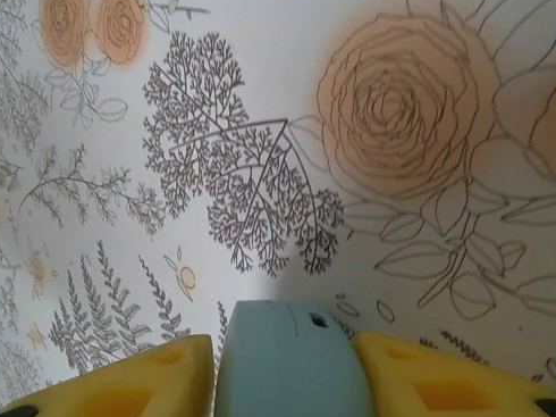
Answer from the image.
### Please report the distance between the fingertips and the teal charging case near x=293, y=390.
1.9 cm

